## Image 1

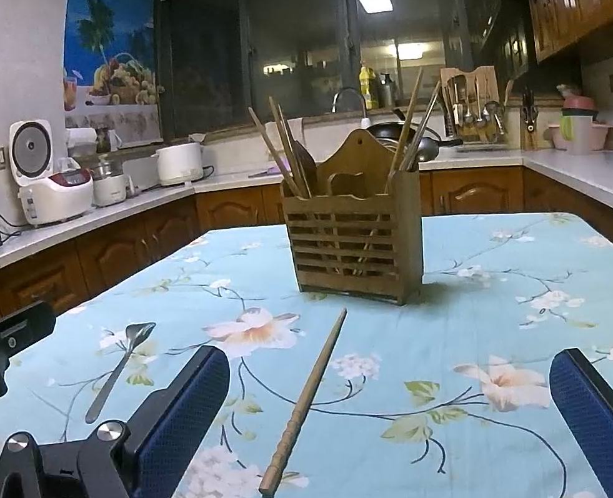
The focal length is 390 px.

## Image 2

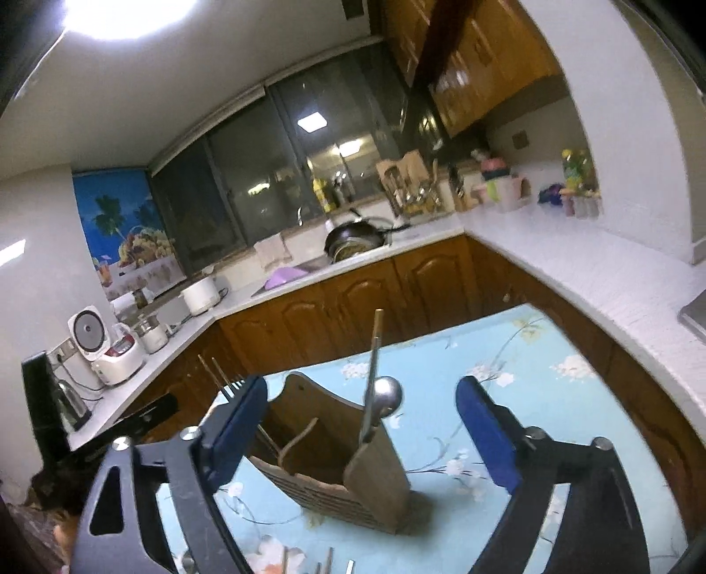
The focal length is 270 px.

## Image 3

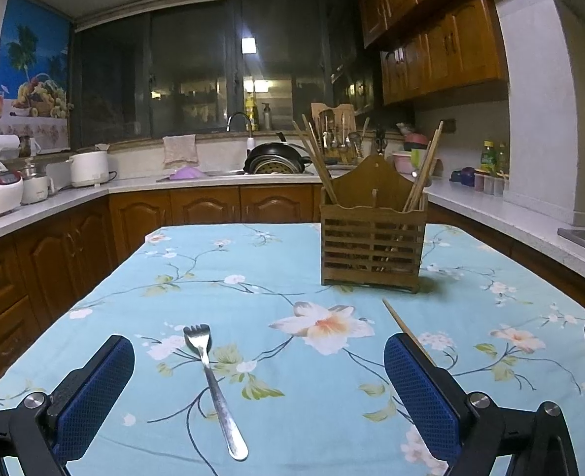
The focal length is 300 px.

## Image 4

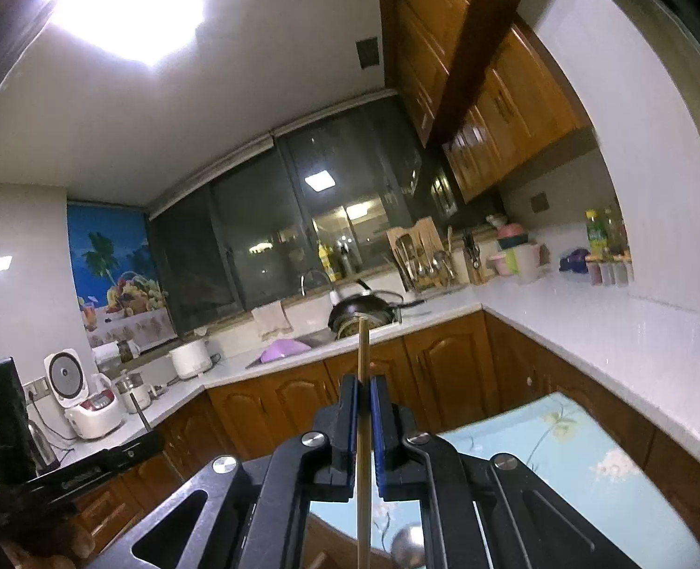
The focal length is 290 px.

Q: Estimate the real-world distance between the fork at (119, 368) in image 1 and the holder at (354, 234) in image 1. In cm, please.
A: 28.3
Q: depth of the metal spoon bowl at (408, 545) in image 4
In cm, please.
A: 12.4
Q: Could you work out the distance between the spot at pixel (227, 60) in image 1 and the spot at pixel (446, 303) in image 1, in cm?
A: 237.6
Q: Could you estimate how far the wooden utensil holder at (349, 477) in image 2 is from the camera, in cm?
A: 17.1
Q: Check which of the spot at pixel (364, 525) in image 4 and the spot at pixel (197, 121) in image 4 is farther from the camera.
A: spot at pixel (197, 121) in image 4
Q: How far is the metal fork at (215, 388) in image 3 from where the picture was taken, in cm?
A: 22.9
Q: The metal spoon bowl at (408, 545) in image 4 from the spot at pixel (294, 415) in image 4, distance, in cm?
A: 125.8
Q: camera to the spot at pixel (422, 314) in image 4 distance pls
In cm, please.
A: 123.8
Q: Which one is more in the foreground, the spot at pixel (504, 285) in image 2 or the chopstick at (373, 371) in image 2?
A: chopstick at (373, 371) in image 2
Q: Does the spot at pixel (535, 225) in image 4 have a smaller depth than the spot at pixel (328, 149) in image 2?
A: yes
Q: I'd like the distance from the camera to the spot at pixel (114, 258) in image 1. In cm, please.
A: 127.9
